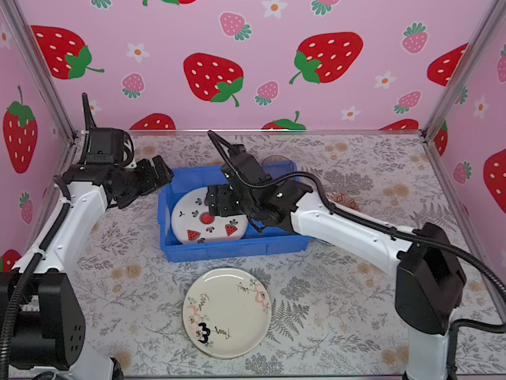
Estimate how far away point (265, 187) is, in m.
0.68
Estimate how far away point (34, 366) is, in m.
0.49
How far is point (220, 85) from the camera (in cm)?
114.3
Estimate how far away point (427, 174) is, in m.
1.14
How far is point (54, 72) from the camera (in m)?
1.09
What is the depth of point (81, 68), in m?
1.08
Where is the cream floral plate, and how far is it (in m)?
(226, 312), 0.854 m
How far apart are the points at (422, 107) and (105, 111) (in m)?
1.02
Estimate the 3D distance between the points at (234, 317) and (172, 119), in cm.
66.6
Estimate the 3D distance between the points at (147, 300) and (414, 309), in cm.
60.0
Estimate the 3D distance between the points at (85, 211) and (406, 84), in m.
1.00
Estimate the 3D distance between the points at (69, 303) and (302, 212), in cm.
35.0
